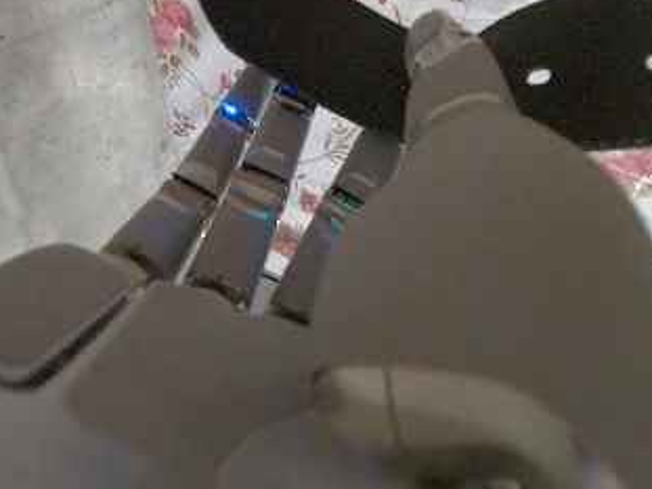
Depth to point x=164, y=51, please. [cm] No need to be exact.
66 cm

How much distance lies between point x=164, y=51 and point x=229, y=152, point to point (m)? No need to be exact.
0.61 m

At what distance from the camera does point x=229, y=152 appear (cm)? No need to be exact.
13 cm

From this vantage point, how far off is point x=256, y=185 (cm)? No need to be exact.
13 cm

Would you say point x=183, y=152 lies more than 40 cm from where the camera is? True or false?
True

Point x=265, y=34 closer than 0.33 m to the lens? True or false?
True

